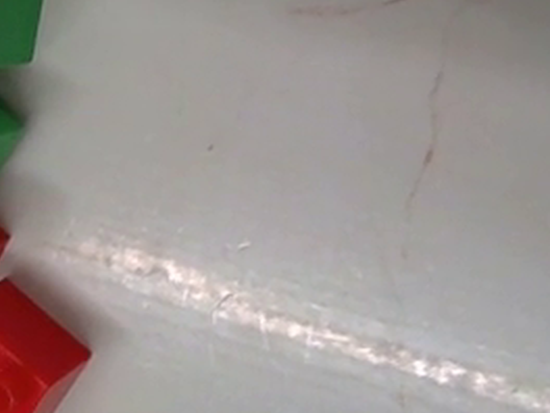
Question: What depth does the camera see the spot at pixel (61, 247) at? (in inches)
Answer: 8.4 inches from the camera.

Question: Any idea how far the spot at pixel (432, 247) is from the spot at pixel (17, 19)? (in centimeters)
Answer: ~11.0 centimeters

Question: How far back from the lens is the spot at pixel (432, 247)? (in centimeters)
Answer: Depth: 18.1 centimeters.

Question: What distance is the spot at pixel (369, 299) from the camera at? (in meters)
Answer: Maybe 0.189 meters.

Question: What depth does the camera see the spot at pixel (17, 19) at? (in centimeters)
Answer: Roughly 19.4 centimeters from the viewpoint.

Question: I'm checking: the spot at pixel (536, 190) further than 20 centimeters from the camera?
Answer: No

